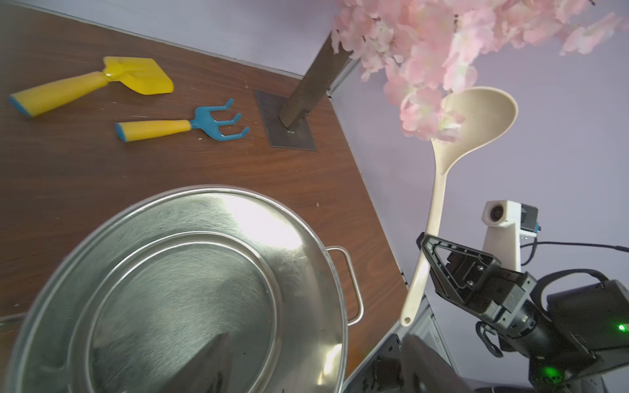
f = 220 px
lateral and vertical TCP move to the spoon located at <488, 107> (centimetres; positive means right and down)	21, -7
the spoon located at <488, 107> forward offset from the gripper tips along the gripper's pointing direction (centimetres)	23
